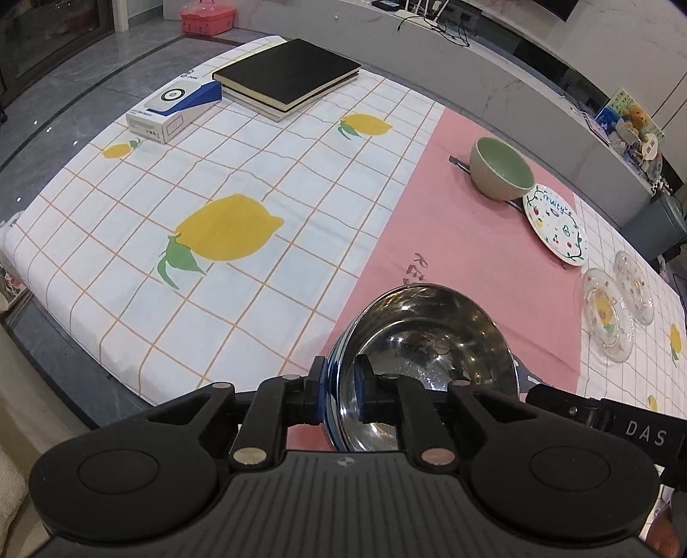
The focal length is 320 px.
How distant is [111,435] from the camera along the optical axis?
0.056 m

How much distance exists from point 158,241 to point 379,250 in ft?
0.697

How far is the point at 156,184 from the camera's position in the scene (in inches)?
11.28

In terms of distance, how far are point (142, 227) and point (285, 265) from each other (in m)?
0.149

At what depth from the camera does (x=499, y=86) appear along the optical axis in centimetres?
109.7

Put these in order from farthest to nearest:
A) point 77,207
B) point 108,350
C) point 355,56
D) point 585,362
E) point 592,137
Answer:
point 355,56 > point 592,137 > point 585,362 > point 77,207 > point 108,350

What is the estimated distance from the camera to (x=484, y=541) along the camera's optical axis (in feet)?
0.113

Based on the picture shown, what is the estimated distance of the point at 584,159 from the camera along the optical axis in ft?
3.710

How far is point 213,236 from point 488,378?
0.253 m

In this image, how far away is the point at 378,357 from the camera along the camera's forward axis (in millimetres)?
182

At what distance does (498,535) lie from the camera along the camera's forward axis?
0.116 ft

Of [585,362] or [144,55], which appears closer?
[585,362]

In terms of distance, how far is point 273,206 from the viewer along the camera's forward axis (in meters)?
0.303

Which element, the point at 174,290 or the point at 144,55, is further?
the point at 144,55

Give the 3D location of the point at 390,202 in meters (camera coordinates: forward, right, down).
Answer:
(0.339, 0.051, -0.092)

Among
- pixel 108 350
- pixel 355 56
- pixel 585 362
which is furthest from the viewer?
pixel 355 56

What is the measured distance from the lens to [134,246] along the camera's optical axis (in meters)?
0.253

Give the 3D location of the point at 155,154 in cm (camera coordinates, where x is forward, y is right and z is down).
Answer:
(30.4, -22.1, -15.5)

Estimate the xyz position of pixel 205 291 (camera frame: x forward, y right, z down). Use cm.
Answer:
(25.1, -11.6, 0.4)

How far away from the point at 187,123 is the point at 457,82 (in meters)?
1.336

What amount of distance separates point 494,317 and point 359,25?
4.904ft

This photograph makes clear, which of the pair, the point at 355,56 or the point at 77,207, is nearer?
the point at 77,207

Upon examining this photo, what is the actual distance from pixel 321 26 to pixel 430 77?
1.962 ft
